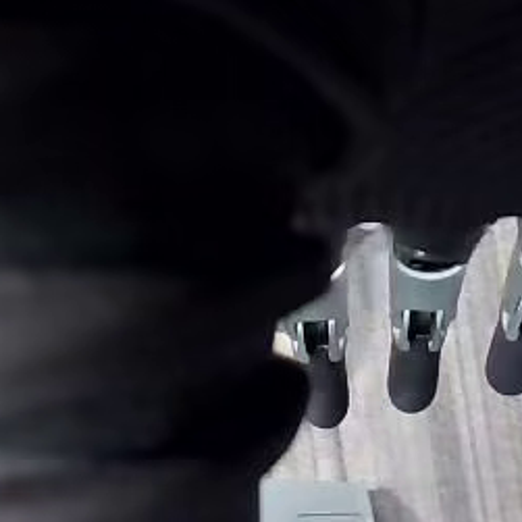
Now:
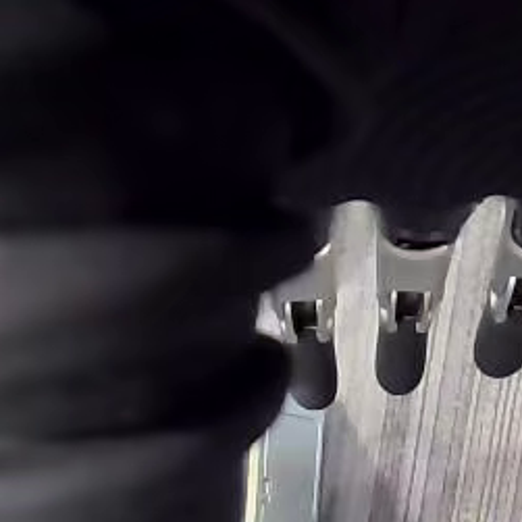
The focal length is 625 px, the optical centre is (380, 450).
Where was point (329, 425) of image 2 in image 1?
[381, 515]
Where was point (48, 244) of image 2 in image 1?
on the gripper
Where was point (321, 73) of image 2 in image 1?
on the gripper
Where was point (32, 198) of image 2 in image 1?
on the gripper
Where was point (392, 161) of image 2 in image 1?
on the gripper
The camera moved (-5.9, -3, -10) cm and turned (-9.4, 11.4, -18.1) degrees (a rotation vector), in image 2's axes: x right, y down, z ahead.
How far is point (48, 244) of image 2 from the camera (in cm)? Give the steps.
Same point in image 1: it moves with the camera, so can't triangulate
Depth by eye: about 4.2 cm
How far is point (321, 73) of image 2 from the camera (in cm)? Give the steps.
Same point in image 1: it moves with the camera, so can't triangulate
Depth by eye: about 5.2 cm
